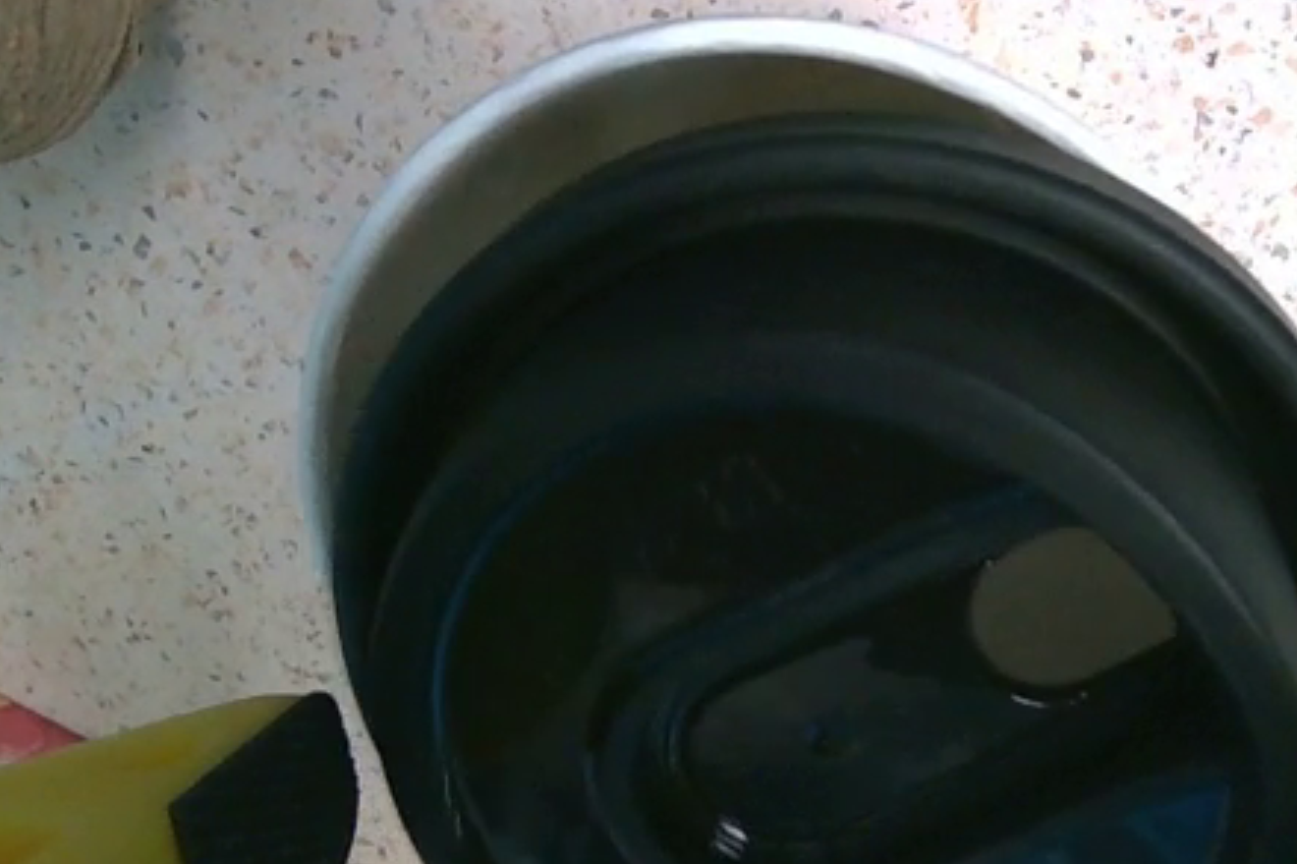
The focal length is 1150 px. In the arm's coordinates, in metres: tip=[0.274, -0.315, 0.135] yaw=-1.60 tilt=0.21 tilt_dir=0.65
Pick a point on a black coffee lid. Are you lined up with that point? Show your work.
Black coffee lid: at (868, 558)
Where the gripper would land: (814, 759)
Gap right in the image: about 0.004 m
Gap up in the image: about 0.021 m
Image right, in the arm's axes = (cos(yaw), sin(yaw)) = (cos(-1.60), sin(-1.60)) = (-0.029, -1.000)
Image up, in the arm's axes = (-sin(yaw), cos(yaw)) = (1.000, -0.029)
Move = gap right * image right + gap up * image up = 0.004 * (-0.029, -1.000) + 0.021 * (1.000, -0.029) = (0.021, -0.005) m
Goal = tip + move = (0.274, -0.315) + (0.021, -0.005) = (0.295, -0.320) m
Distance to move = sqrt(0.021^2 + (-0.005)^2) = 0.022 m
Lined up (within 0.02 m)? 0.022 >= 0.02, so no
